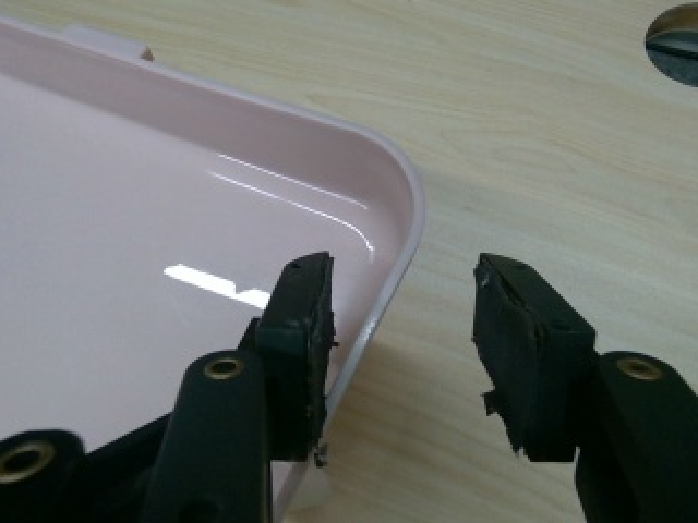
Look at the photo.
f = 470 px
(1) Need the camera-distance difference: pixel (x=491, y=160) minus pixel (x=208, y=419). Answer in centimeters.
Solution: 15.5
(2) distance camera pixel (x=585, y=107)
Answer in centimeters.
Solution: 21.6
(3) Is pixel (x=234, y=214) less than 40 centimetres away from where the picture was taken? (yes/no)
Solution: yes
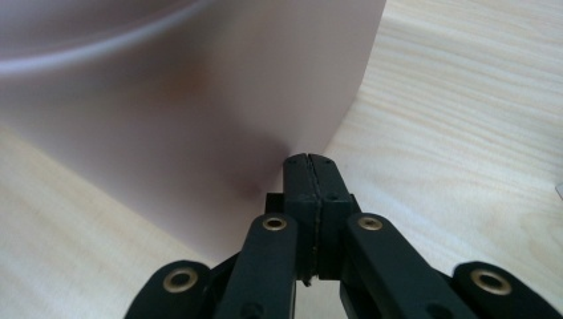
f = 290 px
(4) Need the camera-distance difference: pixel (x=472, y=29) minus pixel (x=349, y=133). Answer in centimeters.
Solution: 4.5
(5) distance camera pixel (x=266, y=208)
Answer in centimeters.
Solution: 8.8
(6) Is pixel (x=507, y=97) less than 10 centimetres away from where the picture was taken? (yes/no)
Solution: no
